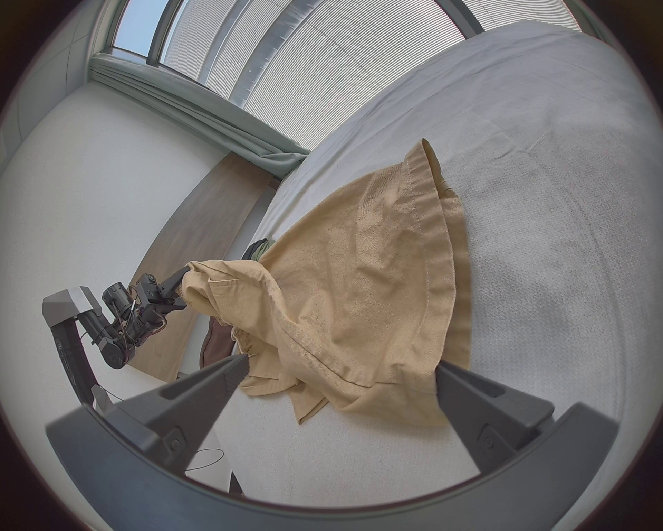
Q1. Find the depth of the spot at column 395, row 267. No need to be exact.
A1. 12 centimeters

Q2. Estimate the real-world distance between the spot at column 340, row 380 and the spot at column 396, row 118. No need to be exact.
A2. 49 centimeters

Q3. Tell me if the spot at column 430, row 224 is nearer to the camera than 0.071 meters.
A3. No

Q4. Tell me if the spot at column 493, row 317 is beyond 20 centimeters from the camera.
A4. No

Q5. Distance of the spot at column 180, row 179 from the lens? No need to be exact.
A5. 87 centimeters

